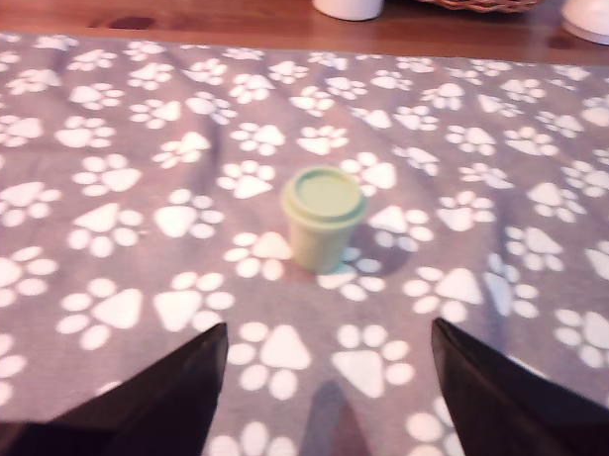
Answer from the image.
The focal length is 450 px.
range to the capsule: 0.181 meters.
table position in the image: (109,173)
